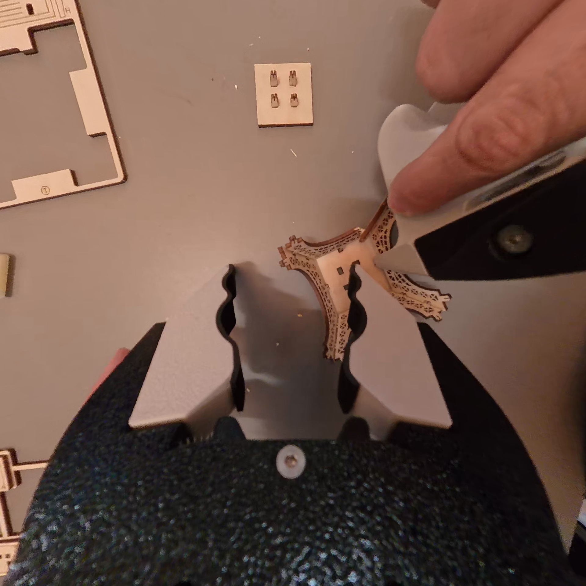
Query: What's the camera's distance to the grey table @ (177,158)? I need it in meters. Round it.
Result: 0.14 meters
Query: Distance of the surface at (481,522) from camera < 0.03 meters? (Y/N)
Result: N
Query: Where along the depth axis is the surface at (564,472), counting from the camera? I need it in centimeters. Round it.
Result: 17 centimeters
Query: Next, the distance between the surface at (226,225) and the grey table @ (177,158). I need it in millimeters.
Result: 47 millimeters
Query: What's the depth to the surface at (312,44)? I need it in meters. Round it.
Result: 0.14 meters
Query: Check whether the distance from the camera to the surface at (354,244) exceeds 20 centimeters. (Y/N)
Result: N
